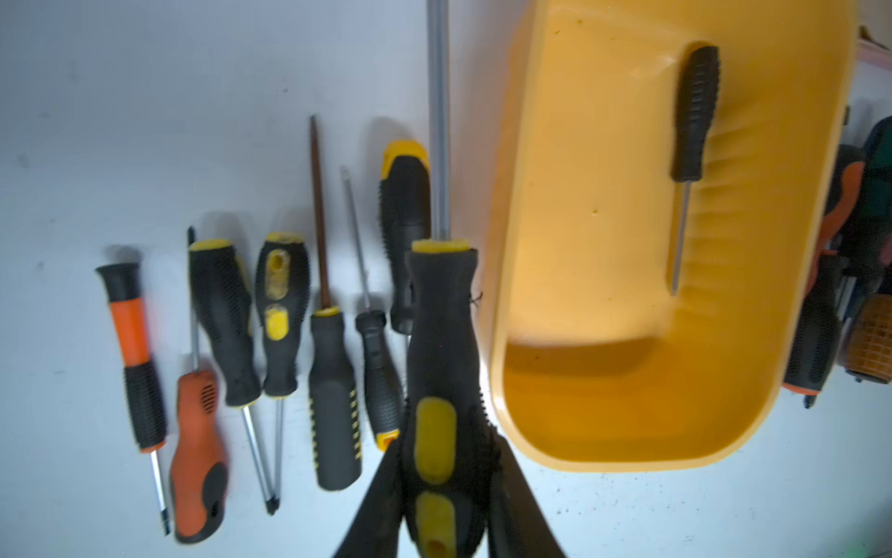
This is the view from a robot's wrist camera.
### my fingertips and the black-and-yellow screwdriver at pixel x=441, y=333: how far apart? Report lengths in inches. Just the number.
1.6

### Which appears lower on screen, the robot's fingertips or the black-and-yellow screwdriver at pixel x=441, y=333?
the robot's fingertips

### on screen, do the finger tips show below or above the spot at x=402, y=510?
above

